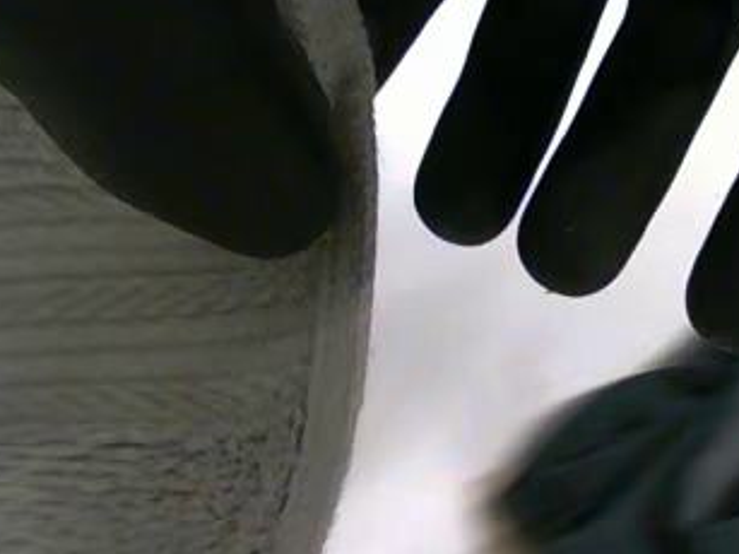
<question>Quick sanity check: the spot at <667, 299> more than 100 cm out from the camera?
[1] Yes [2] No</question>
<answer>2</answer>
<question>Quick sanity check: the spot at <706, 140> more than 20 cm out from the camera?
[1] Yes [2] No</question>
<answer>1</answer>
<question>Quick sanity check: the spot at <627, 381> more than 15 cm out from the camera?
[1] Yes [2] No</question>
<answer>1</answer>
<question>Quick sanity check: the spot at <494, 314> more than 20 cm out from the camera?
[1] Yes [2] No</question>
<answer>1</answer>
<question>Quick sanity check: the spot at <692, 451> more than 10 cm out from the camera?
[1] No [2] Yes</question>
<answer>2</answer>
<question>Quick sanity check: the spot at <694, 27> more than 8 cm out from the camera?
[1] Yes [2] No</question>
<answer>1</answer>
